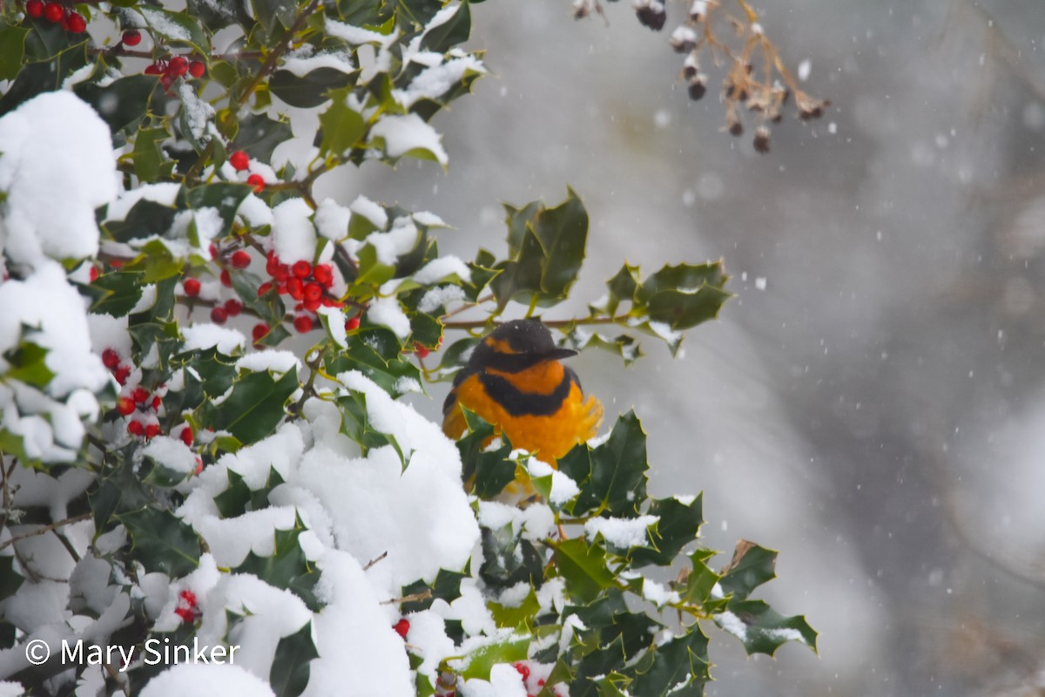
Q1. How distant is the holly leaf @ x=542, y=252 from the point at x=353, y=413, in m?
A1. around 0.148 m

Q2. nearer the camera? the point at x=344, y=149 or the holly leaf @ x=542, y=252
A2. the point at x=344, y=149

Q3. How far does the cluster of red berry @ x=140, y=402 lie from the point of view of this shot, in m?
A3. around 0.633 m

Q4. Need depth of the point at x=353, y=413 from the camera. Give it in m.
A4. around 0.619 m

Q5. If I'm looking through this camera, how far away is the point at x=73, y=23, in m?
A5. around 0.626 m

Q6. Say the depth of the point at x=173, y=405. Give it in m.
A6. around 0.625 m

